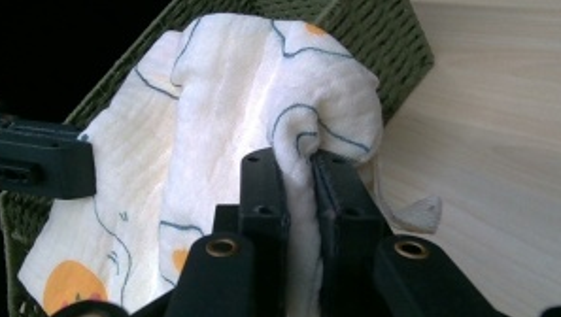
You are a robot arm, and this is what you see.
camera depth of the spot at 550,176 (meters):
0.27
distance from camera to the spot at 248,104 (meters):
0.10
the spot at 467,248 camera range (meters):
0.27
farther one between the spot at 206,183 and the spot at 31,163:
spot at 31,163
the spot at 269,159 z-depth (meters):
0.09
